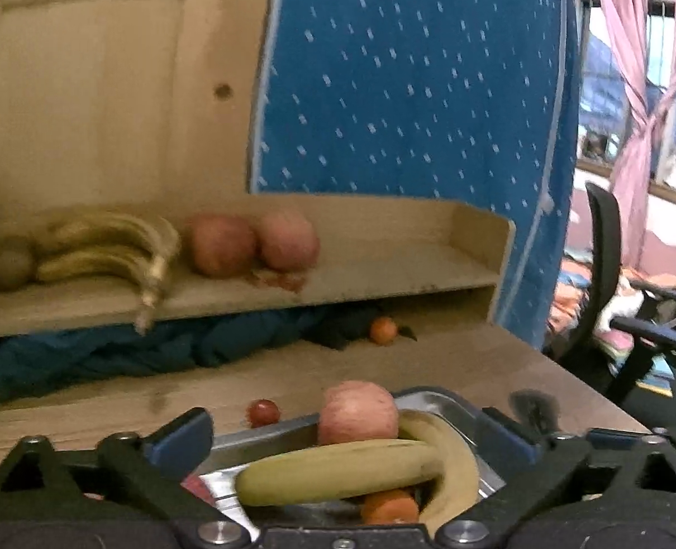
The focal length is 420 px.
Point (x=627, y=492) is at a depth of 5.6 centimetres.
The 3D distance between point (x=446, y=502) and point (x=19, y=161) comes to 47.7 centimetres.
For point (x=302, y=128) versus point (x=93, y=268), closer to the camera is point (x=93, y=268).
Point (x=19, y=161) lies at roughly 32.4 centimetres from the camera.
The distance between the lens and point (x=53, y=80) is 31.2 centimetres.
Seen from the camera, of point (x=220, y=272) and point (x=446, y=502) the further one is point (x=220, y=272).
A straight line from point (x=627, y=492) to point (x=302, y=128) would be 45.2 centimetres long.
